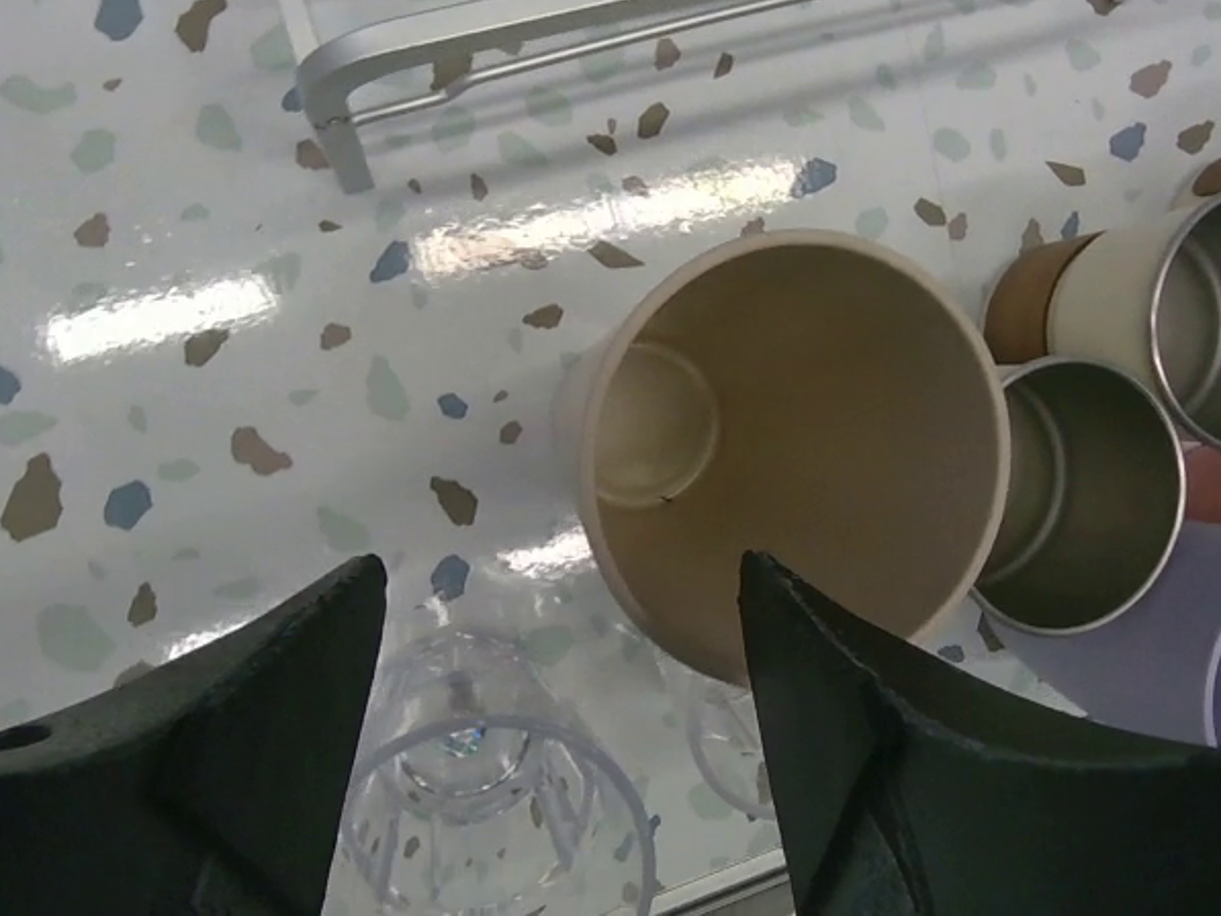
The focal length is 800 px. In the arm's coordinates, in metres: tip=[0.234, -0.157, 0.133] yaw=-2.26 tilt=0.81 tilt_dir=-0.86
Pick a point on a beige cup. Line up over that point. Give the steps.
Beige cup: at (796, 403)
Where the gripper would land: (511, 489)
Offset right in the picture ~ 0.073 m
Offset up in the picture ~ 0.029 m
Picture right, in the arm's axes = (cos(yaw), sin(yaw)) = (cos(-2.26), sin(-2.26)) = (-0.636, -0.772)
Picture up, in the arm's axes = (-sin(yaw), cos(yaw)) = (0.772, -0.636)
Move = offset right * picture right + offset up * picture up = 0.073 * (-0.636, -0.772) + 0.029 * (0.772, -0.636) = (-0.024, -0.075) m
Goal = tip + move = (0.234, -0.157) + (-0.024, -0.075) = (0.210, -0.232) m
Distance to move = sqrt((-0.024)**2 + (-0.075)**2) = 0.079 m
Already lined up (within 0.02 m)? 0.079 >= 0.02, so no
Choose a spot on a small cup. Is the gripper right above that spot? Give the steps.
Small cup: at (1097, 485)
Where the gripper would land: (511, 489)
Offset right in the picture ~ 0.178 m
Offset up in the picture ~ 0.004 m
Picture right, in the arm's axes = (cos(yaw), sin(yaw)) = (cos(-2.26), sin(-2.26)) = (-0.636, -0.772)
Picture up, in the arm's axes = (-sin(yaw), cos(yaw)) = (0.772, -0.636)
Move = offset right * picture right + offset up * picture up = 0.178 * (-0.636, -0.772) + 0.004 * (0.772, -0.636) = (-0.110, -0.140) m
Goal = tip + move = (0.234, -0.157) + (-0.110, -0.140) = (0.124, -0.297) m
Distance to move = sqrt((-0.110)**2 + (-0.140)**2) = 0.178 m
Lined up (within 0.02 m)? 0.178 >= 0.02, so no
